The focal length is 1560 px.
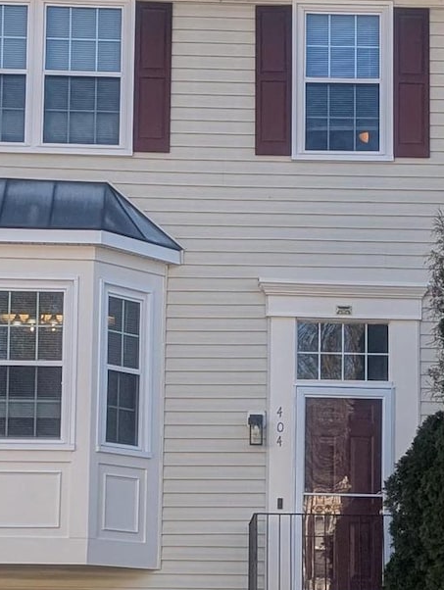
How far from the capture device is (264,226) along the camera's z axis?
14.0 metres

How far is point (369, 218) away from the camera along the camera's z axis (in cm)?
1405

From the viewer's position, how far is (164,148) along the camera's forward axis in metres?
14.1

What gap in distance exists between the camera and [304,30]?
1443 cm

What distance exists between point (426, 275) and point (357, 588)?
2.85 metres

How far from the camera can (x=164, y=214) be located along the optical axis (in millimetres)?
14040

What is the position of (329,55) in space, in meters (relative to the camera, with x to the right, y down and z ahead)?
(1.00, -2.20, 14.42)

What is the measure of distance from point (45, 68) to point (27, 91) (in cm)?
27

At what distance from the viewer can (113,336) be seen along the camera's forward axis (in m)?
13.5

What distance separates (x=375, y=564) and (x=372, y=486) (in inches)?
27.3

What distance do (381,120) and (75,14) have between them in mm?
2958

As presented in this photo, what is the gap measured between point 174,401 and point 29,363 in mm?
1359

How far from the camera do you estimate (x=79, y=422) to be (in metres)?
13.1

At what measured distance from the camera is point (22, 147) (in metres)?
14.1

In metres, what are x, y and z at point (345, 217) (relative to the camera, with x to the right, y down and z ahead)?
(1.11, -0.70, 14.06)

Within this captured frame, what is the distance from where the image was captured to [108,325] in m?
13.4

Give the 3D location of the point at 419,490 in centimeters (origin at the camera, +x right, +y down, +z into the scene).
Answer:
(140, 139, 1099)

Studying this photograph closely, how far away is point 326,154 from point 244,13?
5.02 ft
